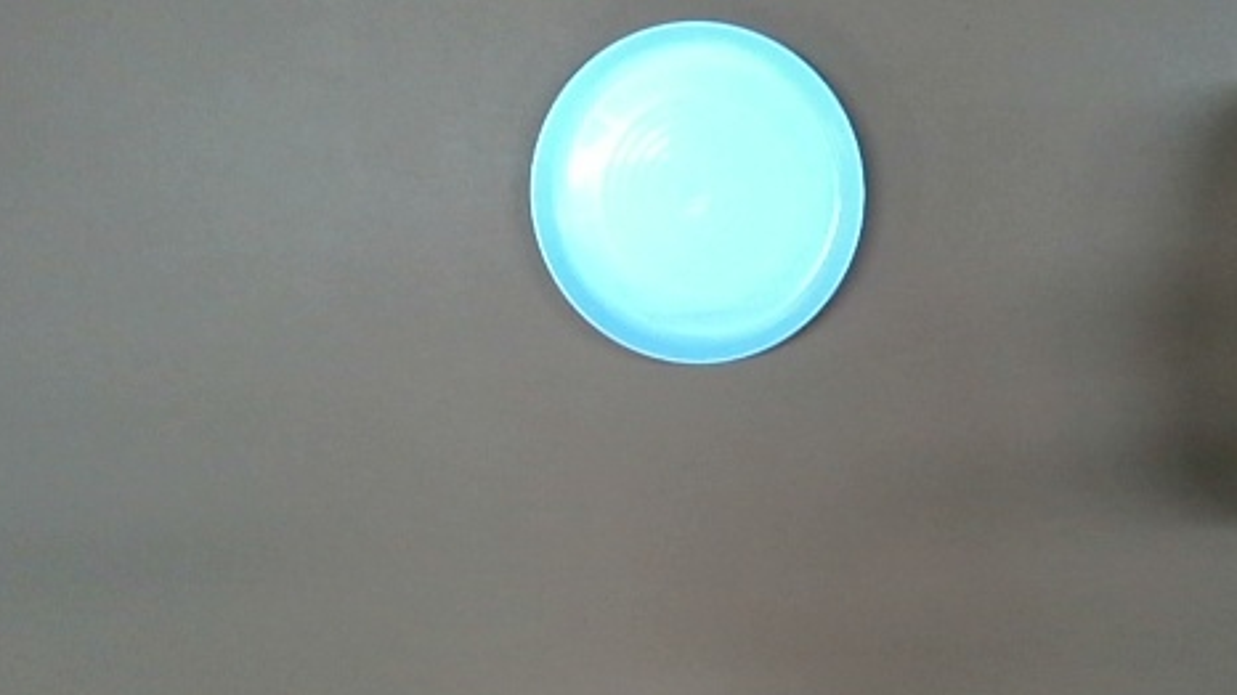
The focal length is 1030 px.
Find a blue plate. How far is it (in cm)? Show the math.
Position in the image: (696, 181)
Edges: (698, 22), (698, 362)
Size in the image = 362 - 22 = 340 px
True size ≈ 18.5 cm
Depth = focal length * true size / size in the image = 1030 * 18.5 / 340 = 56.0 cm
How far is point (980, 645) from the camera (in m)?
0.638
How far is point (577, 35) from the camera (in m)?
0.570
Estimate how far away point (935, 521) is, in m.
0.622
